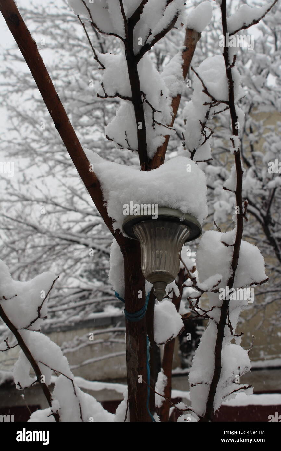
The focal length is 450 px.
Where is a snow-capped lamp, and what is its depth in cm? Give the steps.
Pixel: (161, 243)
Edges: (158, 300), (166, 208)
Apparent span = sqrt((166 - 158)^2 + (300 - 208)^2) = 92 px
True span ≈ 23.5 cm
Distance from the camera = focal length * true span / apparent span = 450 * 23.5 / 92 = 114.9 cm
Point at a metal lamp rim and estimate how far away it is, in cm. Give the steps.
Pixel: (165, 217)
Edges: (123, 221), (199, 223)
Apparent span = sqrt((199 - 123)^2 + (223 - 221)^2) = 76 px
True span ≈ 19.3 cm
Distance from the camera = focal length * true span / apparent span = 450 * 19.3 / 76 = 114.3 cm
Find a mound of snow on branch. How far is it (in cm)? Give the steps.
Pixel: (152, 186)
Edges: (99, 181), (206, 190)
Apparent span = sqrt((206 - 99)^2 + (190 - 181)^2) = 107 px
True span ≈ 28.4 cm
Distance from the camera = focal length * true span / apparent span = 450 * 28.4 / 107 = 119.4 cm
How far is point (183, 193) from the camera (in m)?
1.148
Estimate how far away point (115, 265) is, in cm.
134.1
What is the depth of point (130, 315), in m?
1.261
